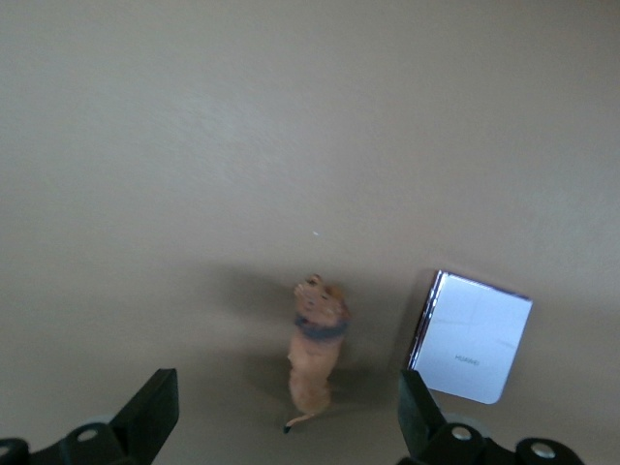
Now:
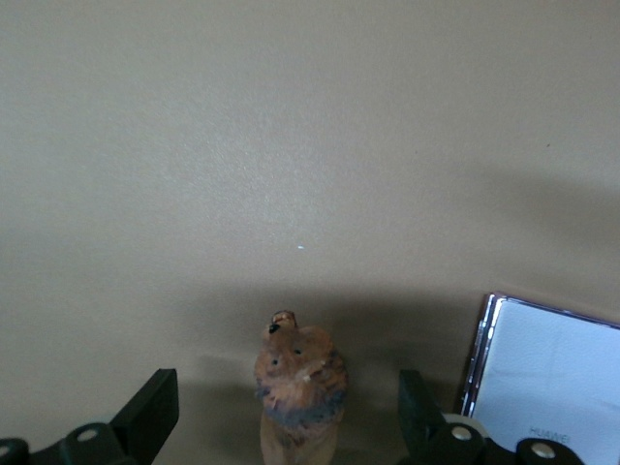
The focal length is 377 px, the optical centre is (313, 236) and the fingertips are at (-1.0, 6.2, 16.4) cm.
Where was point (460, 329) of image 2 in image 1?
[417, 293]
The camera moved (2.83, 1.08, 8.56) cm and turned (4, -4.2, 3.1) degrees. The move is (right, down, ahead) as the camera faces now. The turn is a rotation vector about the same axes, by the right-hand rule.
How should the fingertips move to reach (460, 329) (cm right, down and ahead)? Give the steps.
Same point in image 1: (417, 293)
Lens distortion: small
Without the rotation = (417, 293) rotated by (-4, 4.2, -3.1) degrees = (453, 315)
Disparity in y = 315 - 329 = -14 px
Pixels from centre = 315 - 236 = 79 px
Depth = (focal length * move down - pixels from centre * move ahead) / disparity = (377 * 1.08 - 79 * 8.56) / (-14) = (407.16 - 676.24) / (-14) = -269.08 / (-14) = 19.2 cm
Right of the camera = (x - centre x) * depth / focal length = (460 - 313) * 19.2 / 377 = 7.5 cm
Down from the camera = (y - centre y) * depth / focal length = (329 - 236) * 19.2 / 377 = 4.7 cm
From the fingertips = (right, down, depth) - fingertips = (7.5, 4.7, 19.2) - (-1.0, 6.2, 16.4) = (8.5, -1.5, 2.8) cm
Would closing now pinch that exact spot? no
